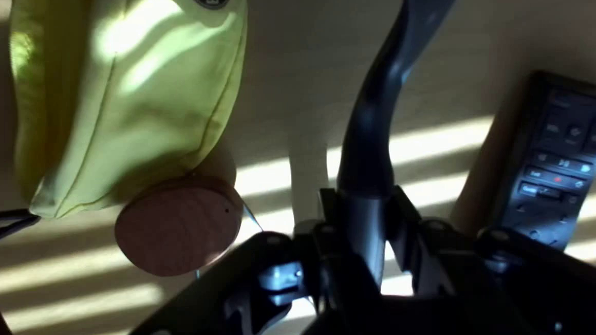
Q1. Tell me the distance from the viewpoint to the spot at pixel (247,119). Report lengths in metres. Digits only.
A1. 0.212

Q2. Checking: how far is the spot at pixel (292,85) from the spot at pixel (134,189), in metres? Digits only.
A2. 0.101

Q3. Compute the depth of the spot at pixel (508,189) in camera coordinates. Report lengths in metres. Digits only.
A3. 0.204

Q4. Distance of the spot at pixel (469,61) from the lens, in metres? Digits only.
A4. 0.204

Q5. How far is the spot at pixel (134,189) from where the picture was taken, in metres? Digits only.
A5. 0.198

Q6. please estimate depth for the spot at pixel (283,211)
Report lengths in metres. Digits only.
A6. 0.228

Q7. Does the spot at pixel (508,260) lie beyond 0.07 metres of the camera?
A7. yes

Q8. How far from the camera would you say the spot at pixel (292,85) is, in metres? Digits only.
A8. 0.207

